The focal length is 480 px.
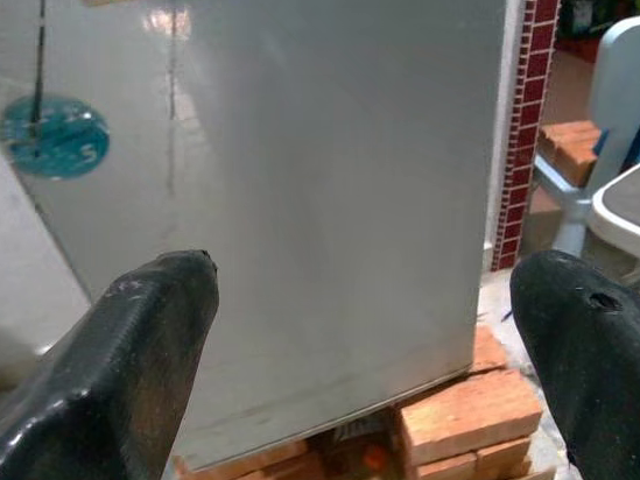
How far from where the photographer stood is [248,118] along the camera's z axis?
400 millimetres

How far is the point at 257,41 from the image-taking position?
0.367 metres

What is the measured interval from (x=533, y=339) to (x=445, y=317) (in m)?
0.589

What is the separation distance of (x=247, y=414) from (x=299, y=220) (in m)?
0.304

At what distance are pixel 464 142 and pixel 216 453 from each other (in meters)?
0.525

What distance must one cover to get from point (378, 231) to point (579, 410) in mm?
444

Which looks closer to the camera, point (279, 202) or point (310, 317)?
point (279, 202)

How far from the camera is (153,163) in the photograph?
15.57 inches

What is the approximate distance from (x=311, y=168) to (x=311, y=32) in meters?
0.119

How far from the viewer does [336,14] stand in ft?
1.229

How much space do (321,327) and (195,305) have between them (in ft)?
1.611

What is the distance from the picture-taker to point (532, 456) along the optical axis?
832mm

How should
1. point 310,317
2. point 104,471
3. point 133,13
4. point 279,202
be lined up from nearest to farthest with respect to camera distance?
point 104,471
point 133,13
point 279,202
point 310,317

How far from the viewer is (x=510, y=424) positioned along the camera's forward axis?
2.350 feet

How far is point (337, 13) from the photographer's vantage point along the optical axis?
374 millimetres

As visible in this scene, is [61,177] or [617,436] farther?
[61,177]

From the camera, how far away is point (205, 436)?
2.065 feet

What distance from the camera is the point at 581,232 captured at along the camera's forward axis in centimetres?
95.5

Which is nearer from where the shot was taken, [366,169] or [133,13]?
[133,13]

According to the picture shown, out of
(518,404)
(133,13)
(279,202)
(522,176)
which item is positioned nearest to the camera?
(133,13)

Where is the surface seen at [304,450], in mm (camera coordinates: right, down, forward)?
(-27, 371, 829)

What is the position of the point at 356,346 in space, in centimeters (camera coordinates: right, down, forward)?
(4.7, 14.0, 62.0)

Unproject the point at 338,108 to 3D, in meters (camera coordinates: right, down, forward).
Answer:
(0.017, -0.116, 0.421)
